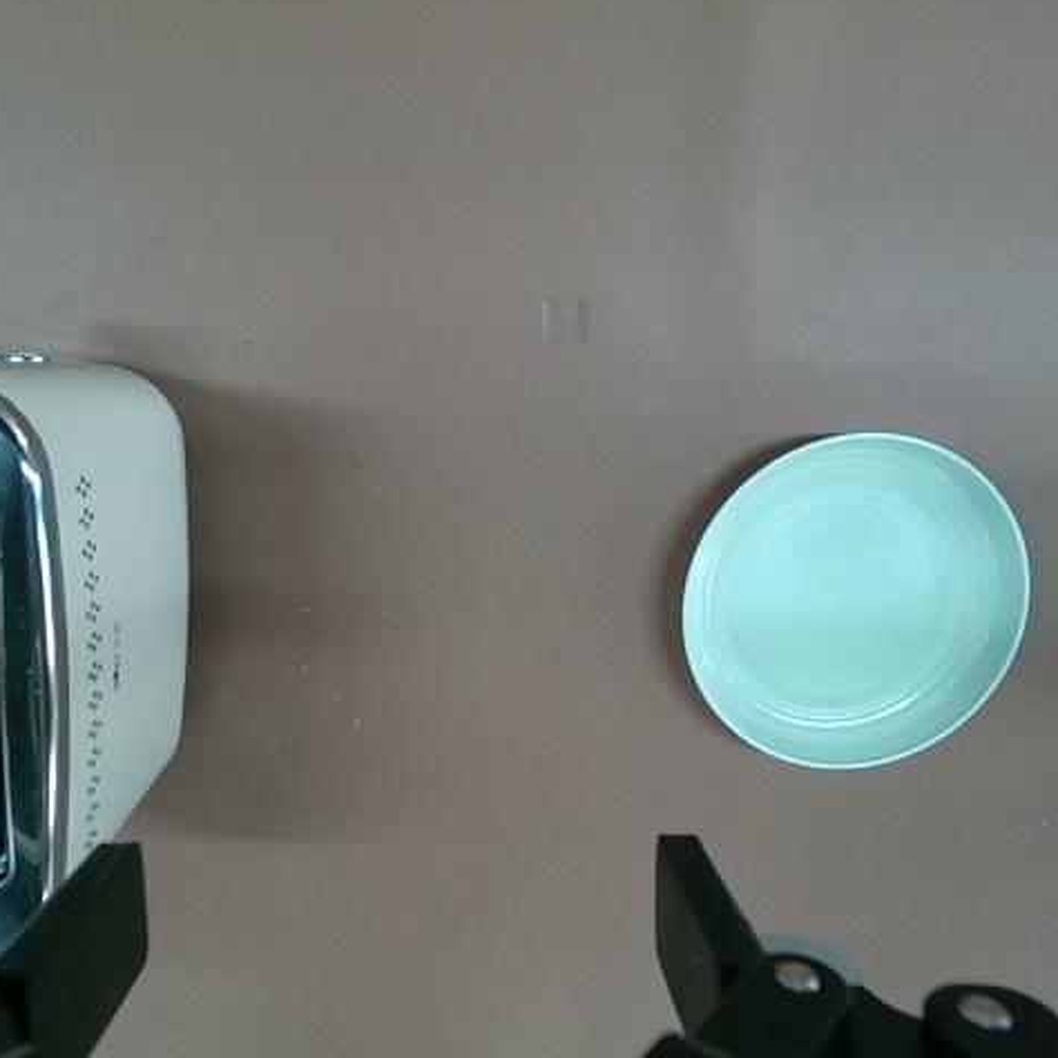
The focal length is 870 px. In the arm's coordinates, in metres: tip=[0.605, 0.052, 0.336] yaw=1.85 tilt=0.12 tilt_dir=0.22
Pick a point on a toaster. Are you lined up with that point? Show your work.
Toaster: pixel (108, 635)
Going straight down, the gripper lands at: (446, 517)
Offset right in the image ≈ -0.144 m
Offset up in the image ≈ -0.022 m
Image right, in the arm's axes = (cos(yaw), sin(yaw)) = (cos(1.85), sin(1.85)) = (-0.276, 0.961)
Image up, in the arm's axes = (-sin(yaw), cos(yaw)) = (-0.961, -0.276)
Move = offset right · image right + offset up · image up = -0.144 · (-0.276, 0.961) + (-0.022) · (-0.961, -0.276) = (0.061, -0.132) m
New position = tip + move = (0.605, 0.052) + (0.061, -0.132) = (0.666, -0.080) m
Length of the move = √(0.061² + (-0.132)²) = 0.145 m
Lined up (within 0.02 m)? 0.145 ≥ 0.02, so no
